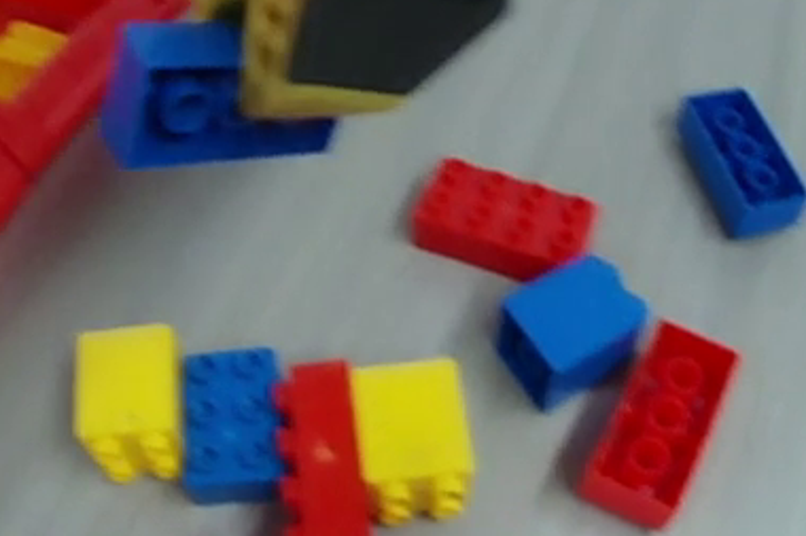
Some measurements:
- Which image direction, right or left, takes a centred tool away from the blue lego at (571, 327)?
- left
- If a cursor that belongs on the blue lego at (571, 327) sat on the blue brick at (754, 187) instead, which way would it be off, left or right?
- right
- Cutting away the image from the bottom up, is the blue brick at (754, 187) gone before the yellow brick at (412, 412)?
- no
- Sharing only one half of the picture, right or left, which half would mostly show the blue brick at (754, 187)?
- right
